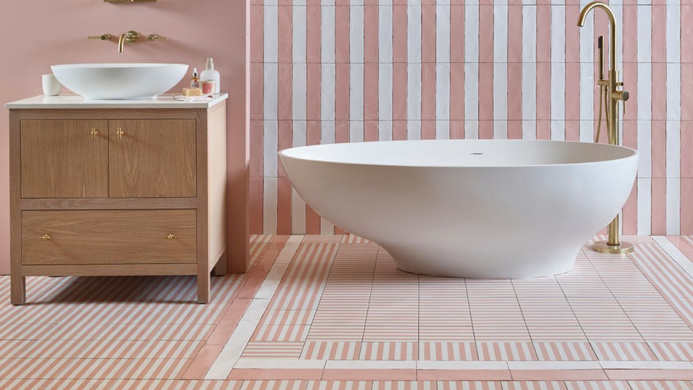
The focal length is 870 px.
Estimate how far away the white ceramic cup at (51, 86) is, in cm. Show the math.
Edge pixels: (51, 73), (51, 96)
True span: about 8.7 cm
Span in the image = 96 - 73 = 23 px
Depth = focal length * true span / span in the image = 870 * 8.7 / 23 = 329.1 cm
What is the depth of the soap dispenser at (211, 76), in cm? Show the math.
Edge pixels: (212, 57), (213, 93)
True span: about 14.3 cm
Span in the image = sqrt((213 - 212)^2 + (93 - 57)^2) = 36 px
Depth = focal length * true span / span in the image = 870 * 14.3 / 36 = 345.6 cm
